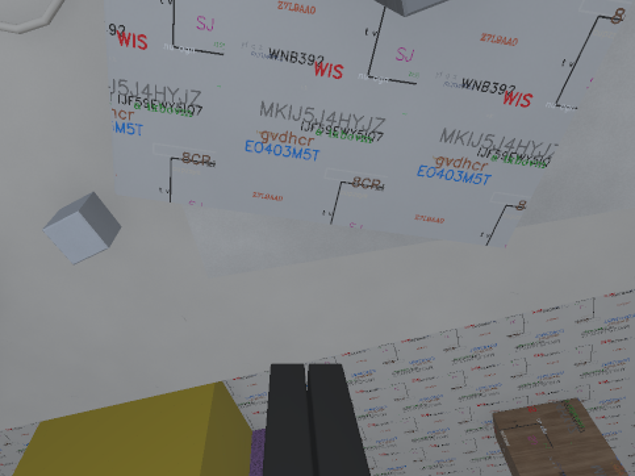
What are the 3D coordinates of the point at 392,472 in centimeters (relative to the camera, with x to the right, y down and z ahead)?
(26.6, 85.0, 163.7)

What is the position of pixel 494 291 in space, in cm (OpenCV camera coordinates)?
(8.9, 2.8, 24.5)

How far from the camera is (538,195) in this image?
217 mm

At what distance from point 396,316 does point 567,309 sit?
47.18 inches

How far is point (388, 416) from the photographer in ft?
4.826

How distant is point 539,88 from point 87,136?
17.3 cm

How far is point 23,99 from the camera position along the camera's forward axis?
179 mm

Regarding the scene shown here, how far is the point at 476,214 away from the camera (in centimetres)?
19.0

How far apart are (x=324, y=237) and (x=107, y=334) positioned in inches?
5.37

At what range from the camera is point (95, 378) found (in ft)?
0.862

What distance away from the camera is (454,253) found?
0.231m

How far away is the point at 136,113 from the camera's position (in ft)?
0.524

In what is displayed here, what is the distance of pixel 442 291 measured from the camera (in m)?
0.243
